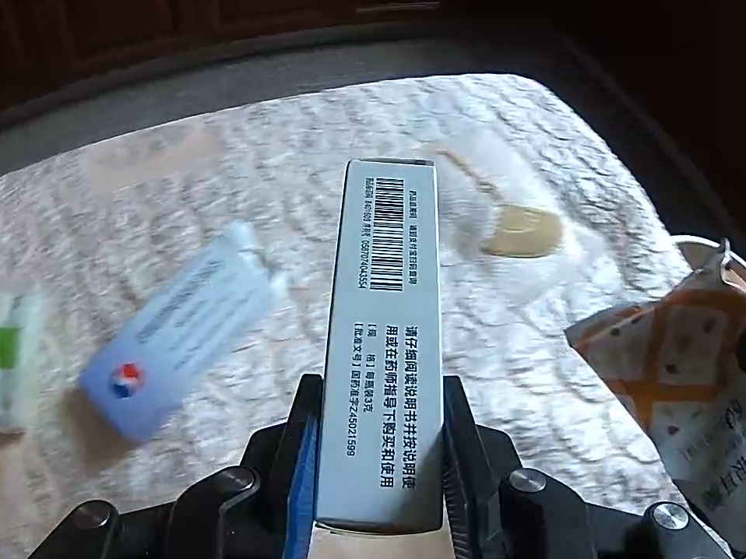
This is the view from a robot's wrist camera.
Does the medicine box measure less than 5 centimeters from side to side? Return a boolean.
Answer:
True
